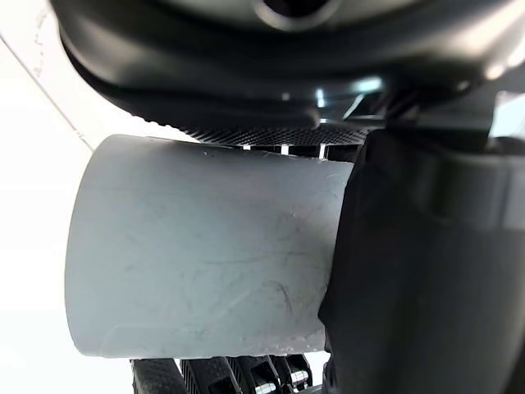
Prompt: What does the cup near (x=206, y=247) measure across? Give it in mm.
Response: 66 millimetres.

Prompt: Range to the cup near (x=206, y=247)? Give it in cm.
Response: 6 centimetres.

